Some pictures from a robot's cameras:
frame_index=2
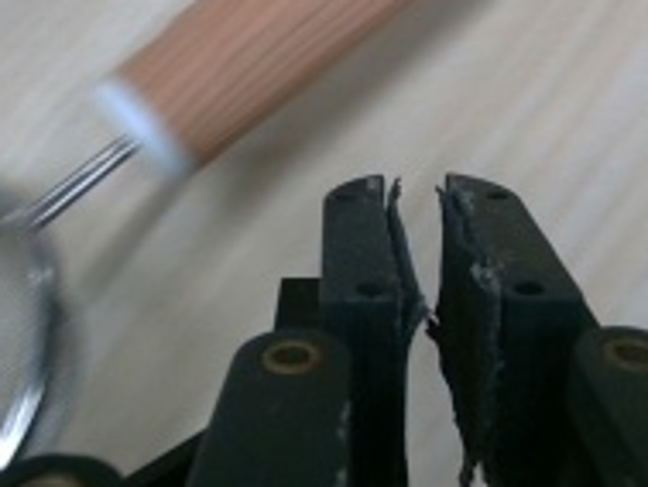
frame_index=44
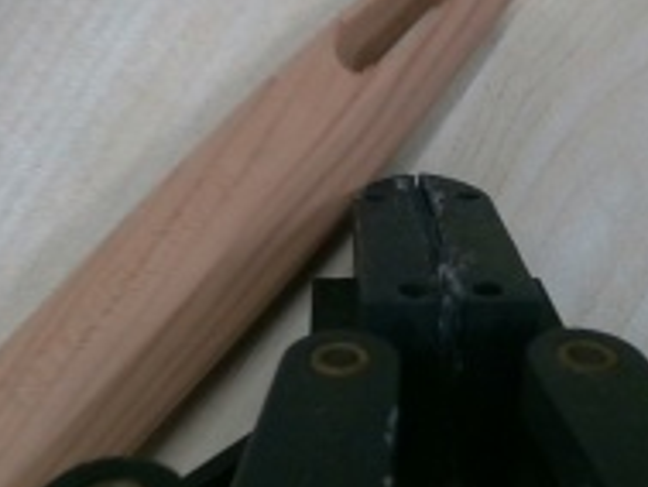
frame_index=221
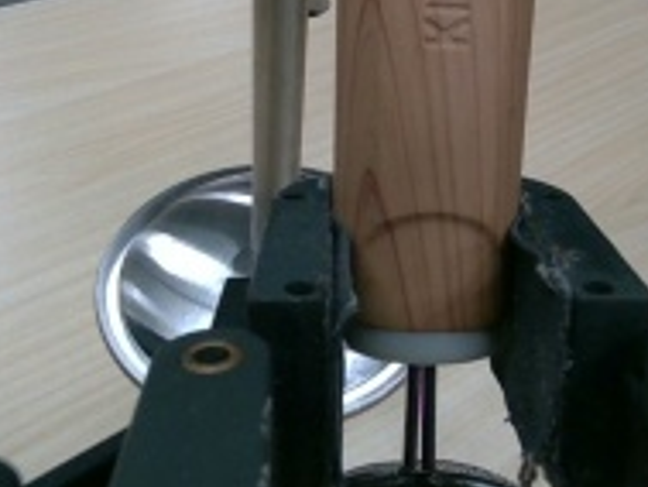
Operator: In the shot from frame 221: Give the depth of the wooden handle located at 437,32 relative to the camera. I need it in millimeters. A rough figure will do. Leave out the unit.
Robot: 86
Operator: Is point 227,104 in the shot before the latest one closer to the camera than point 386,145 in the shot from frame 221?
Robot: no
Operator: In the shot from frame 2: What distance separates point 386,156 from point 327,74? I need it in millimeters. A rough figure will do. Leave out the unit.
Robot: 18
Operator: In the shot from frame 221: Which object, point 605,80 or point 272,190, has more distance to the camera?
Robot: point 605,80
